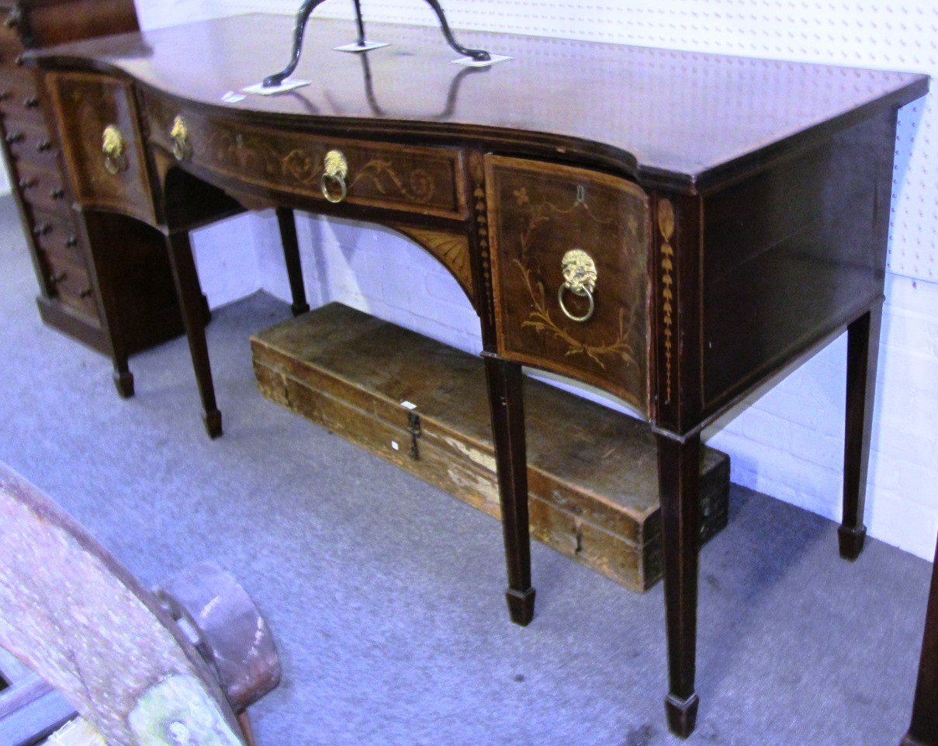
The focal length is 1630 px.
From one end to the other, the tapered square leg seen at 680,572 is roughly 0.5 meters.
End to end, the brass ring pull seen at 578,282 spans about 0.1 meters.
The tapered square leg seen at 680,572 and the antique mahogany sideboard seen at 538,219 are 0.6 meters apart.
